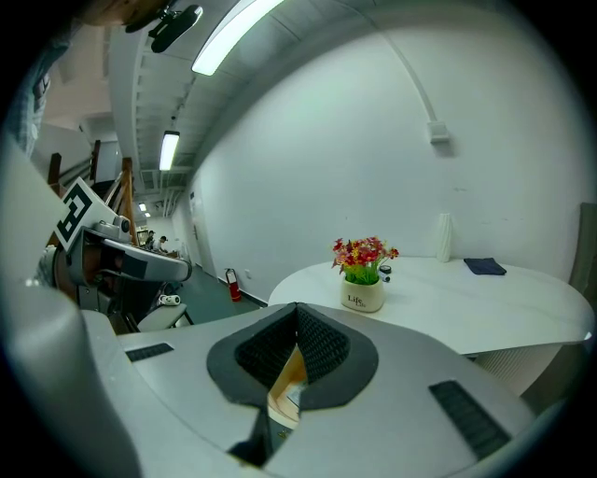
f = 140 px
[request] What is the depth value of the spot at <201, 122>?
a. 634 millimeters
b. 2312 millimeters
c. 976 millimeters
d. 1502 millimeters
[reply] d
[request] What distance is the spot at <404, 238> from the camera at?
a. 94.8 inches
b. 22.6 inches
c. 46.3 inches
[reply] b
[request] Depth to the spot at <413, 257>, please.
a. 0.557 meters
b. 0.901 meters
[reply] a
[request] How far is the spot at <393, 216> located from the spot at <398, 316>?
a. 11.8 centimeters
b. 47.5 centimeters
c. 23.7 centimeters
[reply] b
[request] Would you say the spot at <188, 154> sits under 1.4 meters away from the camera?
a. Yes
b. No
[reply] b
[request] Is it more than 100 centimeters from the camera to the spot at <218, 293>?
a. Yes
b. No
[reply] a
